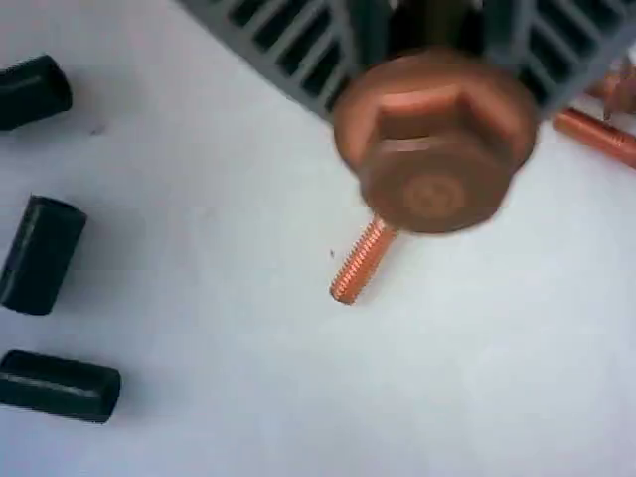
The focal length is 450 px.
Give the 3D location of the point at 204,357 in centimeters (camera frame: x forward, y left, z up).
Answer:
(29.0, 6.6, -8.0)

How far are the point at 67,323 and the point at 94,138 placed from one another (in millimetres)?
116

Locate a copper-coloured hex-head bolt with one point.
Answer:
(434, 158)

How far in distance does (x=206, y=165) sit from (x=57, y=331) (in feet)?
0.455

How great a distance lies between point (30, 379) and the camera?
251mm

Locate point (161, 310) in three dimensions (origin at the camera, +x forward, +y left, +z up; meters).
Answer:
(0.289, 0.093, -0.050)

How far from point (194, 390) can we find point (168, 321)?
0.047 metres

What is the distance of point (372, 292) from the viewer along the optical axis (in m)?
0.299

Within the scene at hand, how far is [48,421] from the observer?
0.923 feet

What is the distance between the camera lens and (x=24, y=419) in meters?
0.280

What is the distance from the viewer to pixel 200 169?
0.291 metres

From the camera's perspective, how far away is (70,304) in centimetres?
28.3

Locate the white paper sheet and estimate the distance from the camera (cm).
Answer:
(298,397), 29.5 cm

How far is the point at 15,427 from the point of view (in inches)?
11.00

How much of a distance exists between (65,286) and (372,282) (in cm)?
19.4

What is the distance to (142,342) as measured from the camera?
288 millimetres
